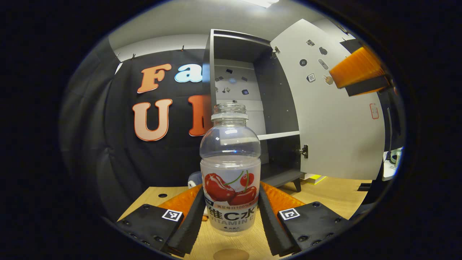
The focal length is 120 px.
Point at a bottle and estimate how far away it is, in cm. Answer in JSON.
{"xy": [230, 151], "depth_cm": 9.9}
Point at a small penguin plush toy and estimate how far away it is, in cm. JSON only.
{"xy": [195, 180], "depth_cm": 33.7}
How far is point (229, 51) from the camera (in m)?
0.572
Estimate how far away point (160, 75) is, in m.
0.691
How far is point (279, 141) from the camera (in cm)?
56.4
